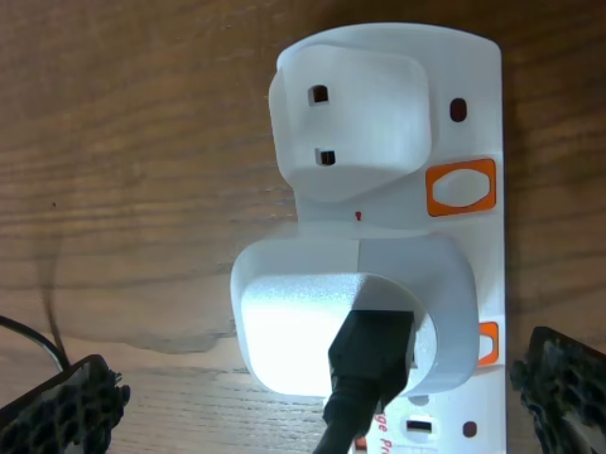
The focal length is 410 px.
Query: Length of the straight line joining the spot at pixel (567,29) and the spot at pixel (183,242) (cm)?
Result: 16.1
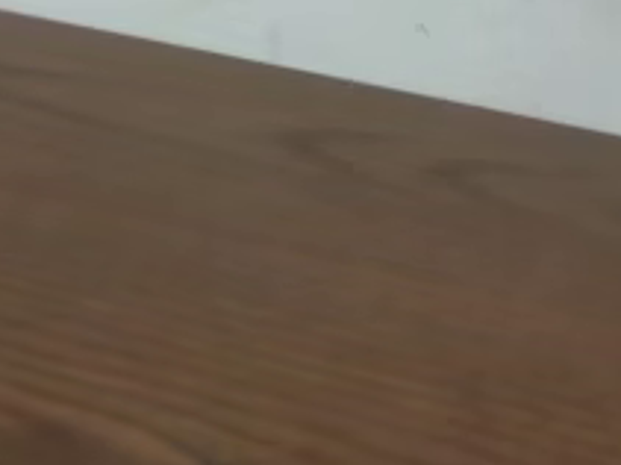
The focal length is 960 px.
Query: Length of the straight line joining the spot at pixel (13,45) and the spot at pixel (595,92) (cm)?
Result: 36.3
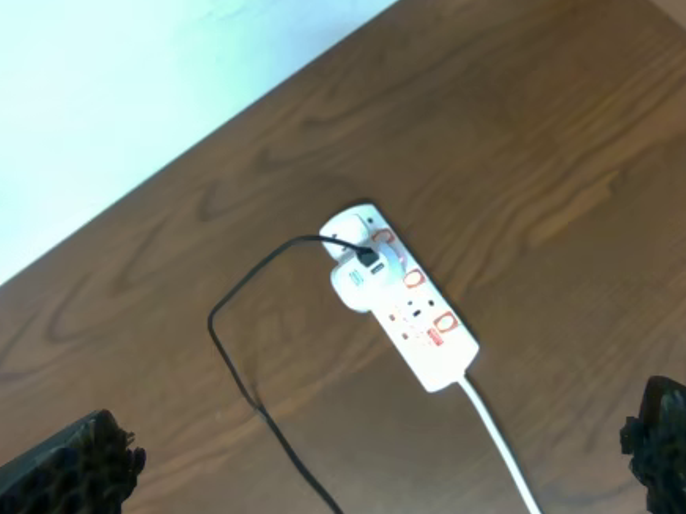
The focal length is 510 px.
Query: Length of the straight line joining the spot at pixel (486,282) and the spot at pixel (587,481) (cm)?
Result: 20.1
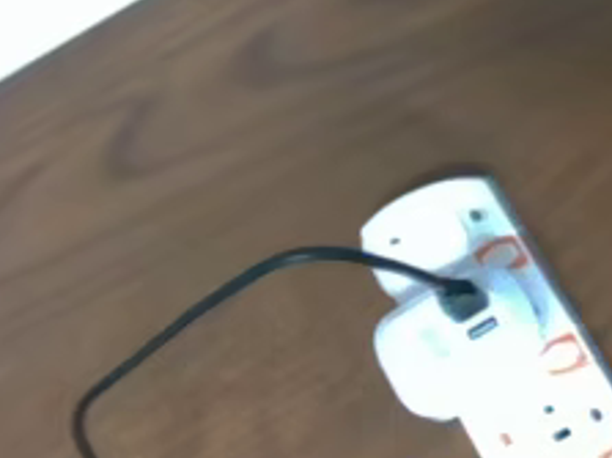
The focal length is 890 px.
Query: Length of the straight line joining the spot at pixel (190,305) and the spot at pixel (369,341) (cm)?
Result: 10.0
